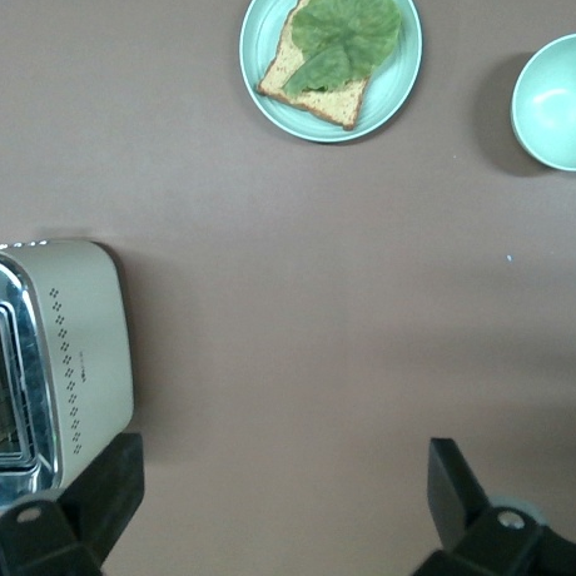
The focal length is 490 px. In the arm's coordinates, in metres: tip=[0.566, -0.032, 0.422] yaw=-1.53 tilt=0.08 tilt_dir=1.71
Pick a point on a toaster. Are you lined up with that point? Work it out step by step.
Toaster: at (25, 363)
Going straight down, the gripper lands at: (336, 298)
Gap right in the picture ~ -0.277 m
Gap up in the picture ~ -0.035 m
Picture right, in the arm's axes = (cos(yaw), sin(yaw)) = (cos(-1.53), sin(-1.53)) = (0.041, -0.999)
Picture up, in the arm's axes = (-sin(yaw), cos(yaw)) = (0.999, 0.041)
Move = gap right * picture right + gap up * picture up = -0.277 * (0.041, -0.999) + (-0.035) * (0.999, 0.041) = (-0.046, 0.275) m
Target = tip + move = (0.566, -0.032) + (-0.046, 0.275) = (0.520, 0.243) m
Distance to move = sqrt((-0.046)**2 + 0.275**2) = 0.279 m
Lined up (within 0.02 m)? 0.279 >= 0.02, so no
